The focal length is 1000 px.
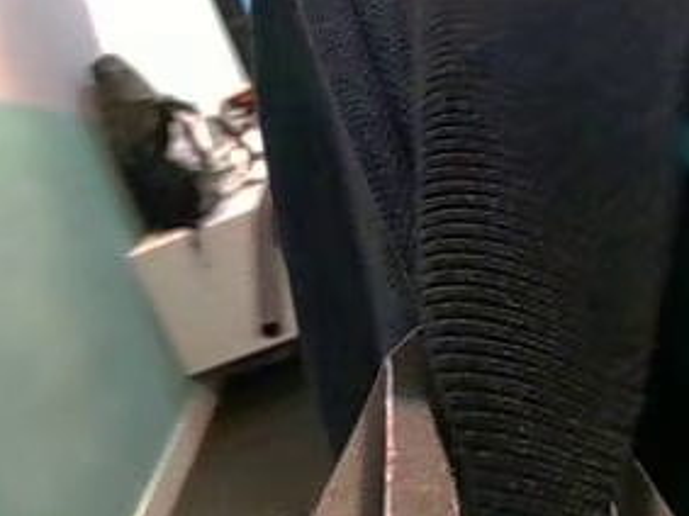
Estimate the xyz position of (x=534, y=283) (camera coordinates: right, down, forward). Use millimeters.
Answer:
(15, 2, 81)

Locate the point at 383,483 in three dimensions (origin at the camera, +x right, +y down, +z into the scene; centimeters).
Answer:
(0.3, 1.7, 7.5)

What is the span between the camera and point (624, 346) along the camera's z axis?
0.260 ft

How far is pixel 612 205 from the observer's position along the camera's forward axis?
8.5 cm

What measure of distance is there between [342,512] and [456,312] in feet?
0.060

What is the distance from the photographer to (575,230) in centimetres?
8.3

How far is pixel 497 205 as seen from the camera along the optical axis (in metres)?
0.084

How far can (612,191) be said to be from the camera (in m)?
0.086

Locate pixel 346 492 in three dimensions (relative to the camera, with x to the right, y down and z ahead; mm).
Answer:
(0, 18, 75)

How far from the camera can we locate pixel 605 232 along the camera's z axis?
8.4 cm

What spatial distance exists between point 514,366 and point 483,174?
0.057ft

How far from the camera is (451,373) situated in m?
0.079

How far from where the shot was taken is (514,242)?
3.24 inches

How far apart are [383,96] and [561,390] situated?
0.052 metres

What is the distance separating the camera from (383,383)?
8.0 centimetres
